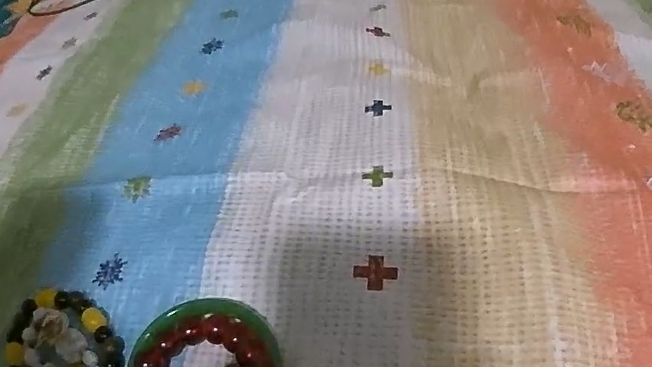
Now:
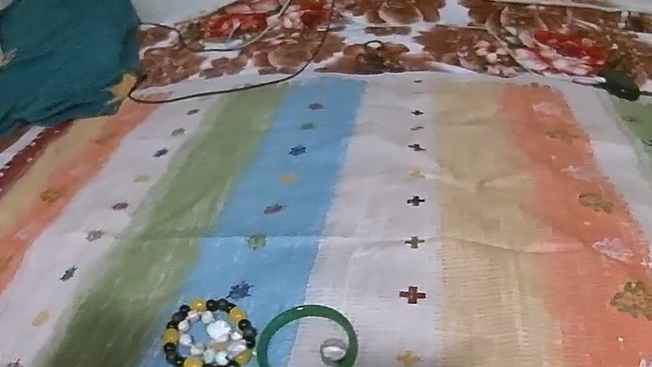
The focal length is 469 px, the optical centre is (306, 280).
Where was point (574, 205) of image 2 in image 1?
[610, 119]
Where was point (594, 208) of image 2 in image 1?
[639, 125]
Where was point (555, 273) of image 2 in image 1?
[600, 229]
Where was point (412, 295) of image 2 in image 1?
[374, 274]
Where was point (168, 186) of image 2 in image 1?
[44, 116]
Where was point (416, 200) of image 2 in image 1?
[378, 108]
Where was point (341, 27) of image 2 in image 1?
out of view
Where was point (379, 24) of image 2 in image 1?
out of view
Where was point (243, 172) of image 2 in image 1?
[136, 84]
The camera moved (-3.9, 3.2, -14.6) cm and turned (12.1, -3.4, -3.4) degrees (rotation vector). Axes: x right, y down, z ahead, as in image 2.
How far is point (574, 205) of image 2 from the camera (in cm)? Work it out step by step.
Same point in image 1: (610, 119)
Lens distortion: too large to triangulate
Estimated depth ≈ 40.3 cm
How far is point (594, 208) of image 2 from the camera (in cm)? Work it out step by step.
Same point in image 1: (639, 125)
Lens distortion: too large to triangulate
Estimated depth ≈ 39.6 cm
